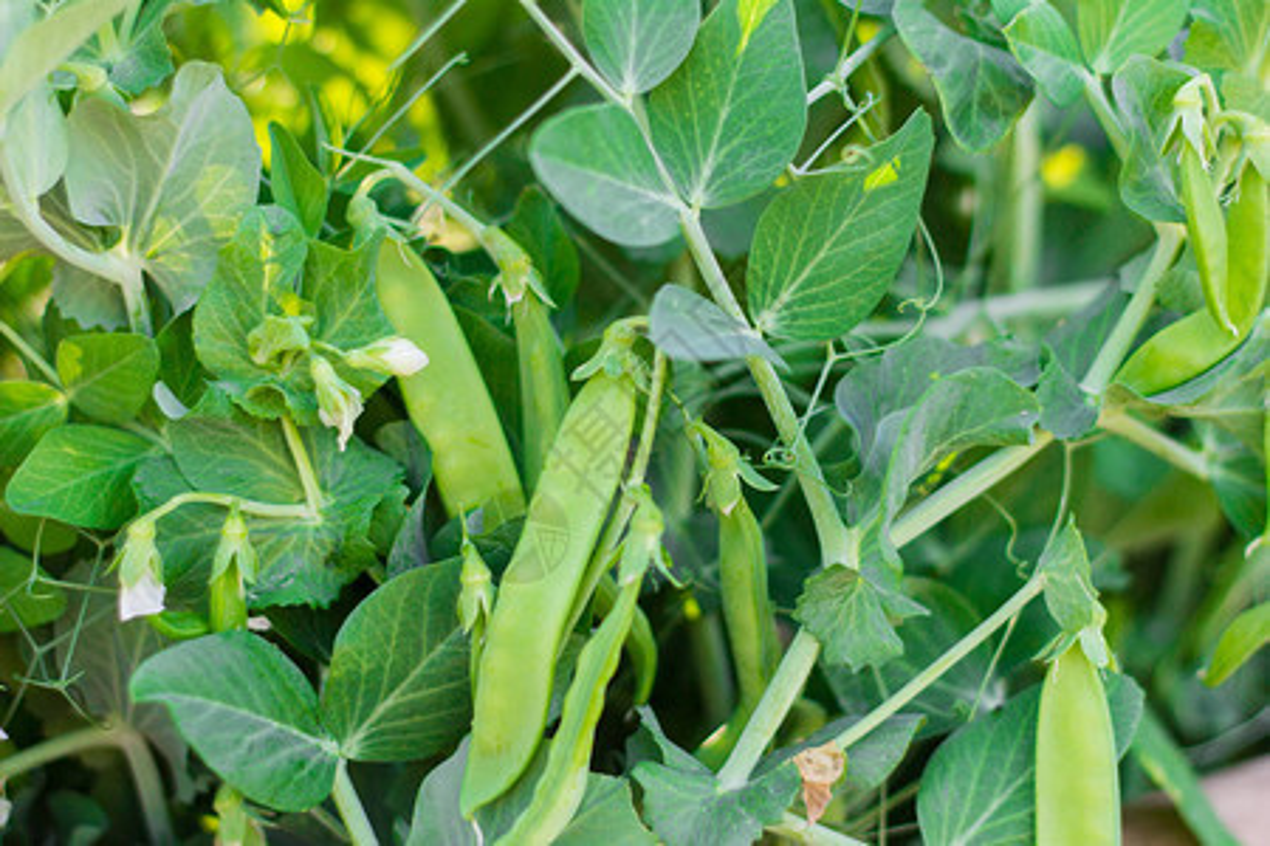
For this image, determine the depth of the pea leaf at x=167, y=179.
38.0 cm
Is the pea flower at x=139, y=573 less than 78 cm out from the lens?
yep
What's the distance between pixel x=582, y=551 and the plant stem at x=944, y=664?
7.8 cm
how far is the pea blossom bud at x=334, y=399 from the pea flower at x=139, y=573 in real life
4.8 cm
Where along the depth axis is the pea blossom bud at x=334, y=399, counting from the camera?
35.7 cm
How far off is the plant stem at x=944, y=664 from whoever took this picture?
37.8 cm
Could you estimate how far pixel x=55, y=500 is from the camera?
36.8 cm
camera to the green pea pod at x=546, y=587 distance pls
35.1 cm
